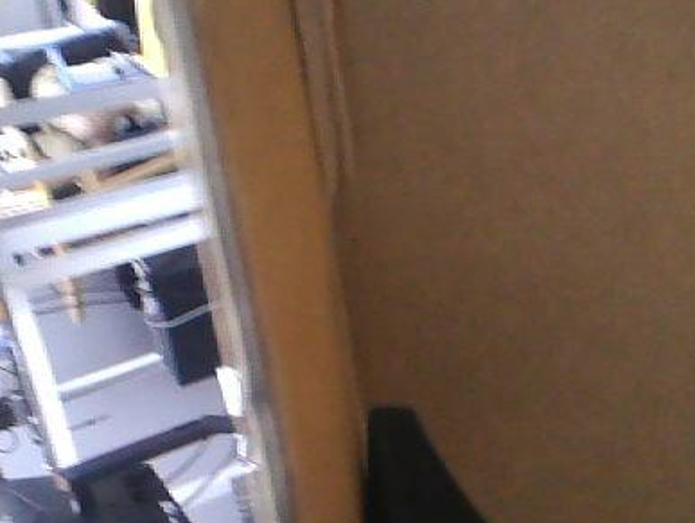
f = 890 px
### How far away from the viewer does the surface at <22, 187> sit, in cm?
212.9 cm

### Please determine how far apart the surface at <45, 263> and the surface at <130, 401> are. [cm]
98.6 cm

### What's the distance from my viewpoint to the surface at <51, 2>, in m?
3.364 m

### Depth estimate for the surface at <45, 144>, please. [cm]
254.0 cm

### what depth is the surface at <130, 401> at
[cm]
259.6 cm

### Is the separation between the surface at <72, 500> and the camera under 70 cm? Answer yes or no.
No

